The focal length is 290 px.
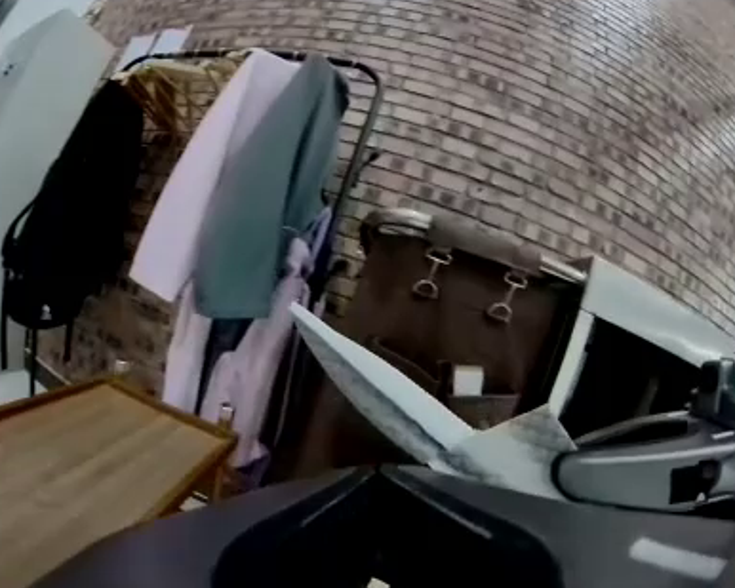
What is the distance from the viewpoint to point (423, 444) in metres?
0.13

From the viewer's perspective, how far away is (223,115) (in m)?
0.45

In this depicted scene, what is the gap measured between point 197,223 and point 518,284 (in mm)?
487

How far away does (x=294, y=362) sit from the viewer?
525mm

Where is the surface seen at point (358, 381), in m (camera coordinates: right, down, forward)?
(-0.005, 0.049, 0.155)

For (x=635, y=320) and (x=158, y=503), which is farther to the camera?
(x=635, y=320)

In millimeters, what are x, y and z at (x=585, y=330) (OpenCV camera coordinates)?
(299, 42, 337)

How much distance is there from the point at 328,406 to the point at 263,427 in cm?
18.5

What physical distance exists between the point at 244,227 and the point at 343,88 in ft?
1.54

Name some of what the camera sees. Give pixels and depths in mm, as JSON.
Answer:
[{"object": "slipper", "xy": [385, 391], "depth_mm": 147}]

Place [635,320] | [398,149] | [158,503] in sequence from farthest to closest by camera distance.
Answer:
[398,149] > [635,320] > [158,503]

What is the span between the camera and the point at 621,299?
33.6 centimetres

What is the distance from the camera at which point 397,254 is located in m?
0.39

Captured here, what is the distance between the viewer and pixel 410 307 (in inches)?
15.21

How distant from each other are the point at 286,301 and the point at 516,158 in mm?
863

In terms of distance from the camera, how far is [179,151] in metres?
0.98

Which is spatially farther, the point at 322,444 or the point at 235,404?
the point at 235,404

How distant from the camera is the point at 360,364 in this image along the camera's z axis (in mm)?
159
